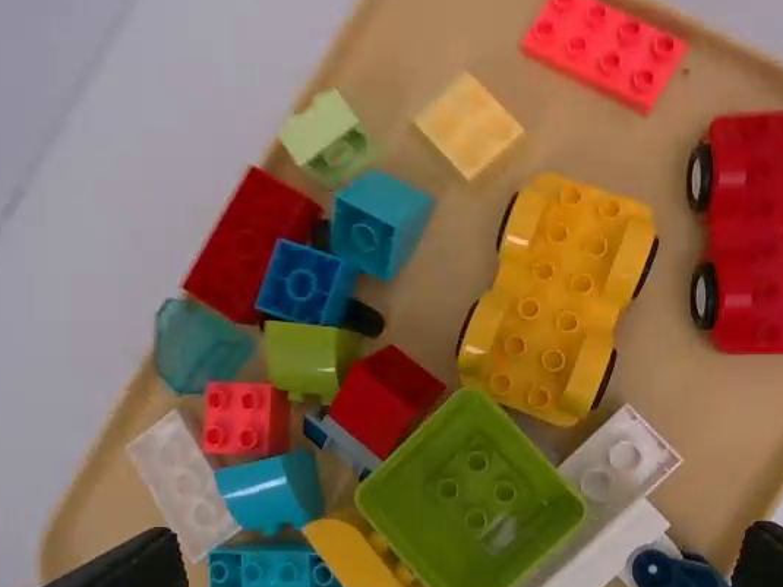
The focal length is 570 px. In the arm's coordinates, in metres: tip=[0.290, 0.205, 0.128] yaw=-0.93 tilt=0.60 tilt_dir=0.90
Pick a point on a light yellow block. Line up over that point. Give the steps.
Light yellow block: at (469, 125)
Where the gripper would land: (519, 477)
Offset right in the picture ≈ -0.018 m
Offset up in the picture ≈ 0.146 m
Picture right, in the arm's axes = (cos(yaw), sin(yaw)) = (cos(-0.93), sin(-0.93)) = (0.598, -0.802)
Picture up, in the arm's axes = (-sin(yaw), cos(yaw)) = (0.802, 0.598)
Move = offset right × picture right + offset up × picture up = -0.018 × (0.598, -0.802) + 0.146 × (0.802, 0.598) = (0.106, 0.102) m
Target = tip + move = (0.290, 0.205) + (0.106, 0.102) = (0.396, 0.307) m
Length of the move = √(0.106² + 0.102²) = 0.147 m
Lined up before the move (within 0.02 m)? 0.147 ≥ 0.02, so no
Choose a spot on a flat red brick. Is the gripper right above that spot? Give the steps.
Flat red brick: at (605, 50)
Where the gripper would land: (519, 477)
Offset right in the picture ≈ 0.040 m
Offset up in the picture ≈ 0.179 m
Picture right, in the arm's axes = (cos(yaw), sin(yaw)) = (cos(-0.93), sin(-0.93)) = (0.598, -0.802)
Picture up, in the arm's axes = (-sin(yaw), cos(yaw)) = (0.802, 0.598)
Move = offset right × picture right + offset up × picture up = 0.040 × (0.598, -0.802) + 0.179 × (0.802, 0.598) = (0.167, 0.075) m
Target = tip + move = (0.290, 0.205) + (0.167, 0.075) = (0.457, 0.280) m
Length of the move = √(0.167² + 0.075²) = 0.183 m
Lined up (within 0.02 m)? 0.183 ≥ 0.02, so no
